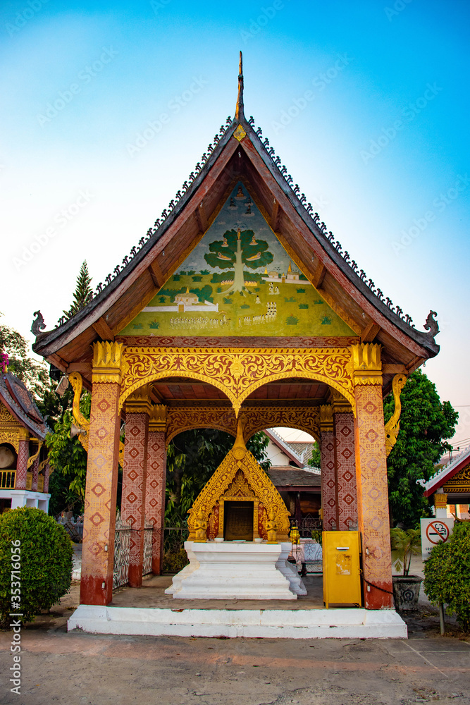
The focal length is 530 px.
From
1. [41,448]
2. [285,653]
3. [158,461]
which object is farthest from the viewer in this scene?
[41,448]

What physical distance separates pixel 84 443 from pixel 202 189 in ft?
13.9

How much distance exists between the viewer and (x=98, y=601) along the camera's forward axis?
736 centimetres

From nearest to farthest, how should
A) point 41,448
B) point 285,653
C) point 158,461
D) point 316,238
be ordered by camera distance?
point 285,653 < point 316,238 < point 158,461 < point 41,448

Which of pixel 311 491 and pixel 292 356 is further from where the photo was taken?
pixel 311 491

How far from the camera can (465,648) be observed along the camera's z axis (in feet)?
21.7

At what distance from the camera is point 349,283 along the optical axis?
7.55 meters

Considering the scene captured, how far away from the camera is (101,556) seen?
7.50m

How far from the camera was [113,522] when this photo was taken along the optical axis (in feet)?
25.6

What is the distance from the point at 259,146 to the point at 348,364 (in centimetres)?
354

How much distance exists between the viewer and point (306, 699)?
4805 millimetres

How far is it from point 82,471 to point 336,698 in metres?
17.3

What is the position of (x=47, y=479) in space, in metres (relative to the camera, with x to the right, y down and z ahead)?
(-9.57, 6.46, 27.06)

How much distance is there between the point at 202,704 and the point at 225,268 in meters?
6.01

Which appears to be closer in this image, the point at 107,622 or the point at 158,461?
the point at 107,622

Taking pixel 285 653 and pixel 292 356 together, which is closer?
pixel 285 653

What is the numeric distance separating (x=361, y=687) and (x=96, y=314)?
547 centimetres

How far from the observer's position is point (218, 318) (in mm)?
8445

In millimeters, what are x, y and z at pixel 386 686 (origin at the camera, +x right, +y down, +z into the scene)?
(1473, 3245, 5156)

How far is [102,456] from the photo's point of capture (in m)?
7.86

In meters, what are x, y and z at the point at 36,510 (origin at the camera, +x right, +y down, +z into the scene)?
(-2.86, 2.27, 7.64)

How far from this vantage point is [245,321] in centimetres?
841

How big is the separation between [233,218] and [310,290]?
1.77m
